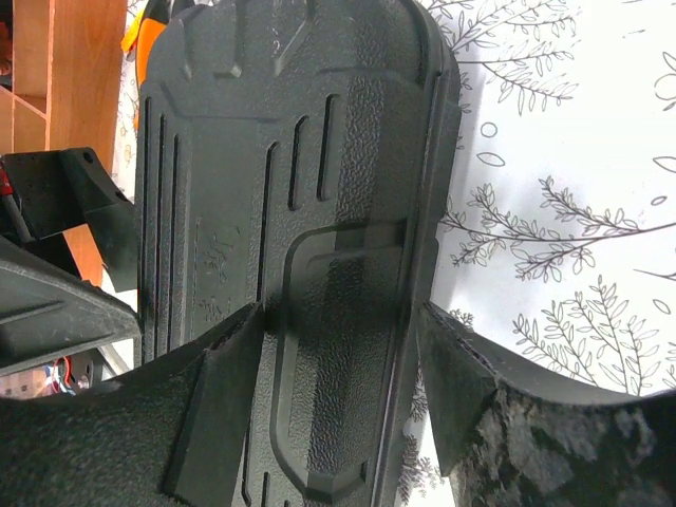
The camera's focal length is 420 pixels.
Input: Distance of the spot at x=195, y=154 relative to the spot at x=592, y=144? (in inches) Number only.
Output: 5.7
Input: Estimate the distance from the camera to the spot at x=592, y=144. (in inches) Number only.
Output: 5.5
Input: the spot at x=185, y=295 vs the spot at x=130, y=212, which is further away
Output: spot at x=130, y=212
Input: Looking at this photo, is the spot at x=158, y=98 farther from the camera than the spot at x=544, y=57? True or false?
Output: True
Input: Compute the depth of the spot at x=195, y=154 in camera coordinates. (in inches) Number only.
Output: 6.5
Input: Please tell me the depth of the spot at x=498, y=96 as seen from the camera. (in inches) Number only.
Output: 6.1
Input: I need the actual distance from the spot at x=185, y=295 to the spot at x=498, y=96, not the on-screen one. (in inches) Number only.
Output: 6.0
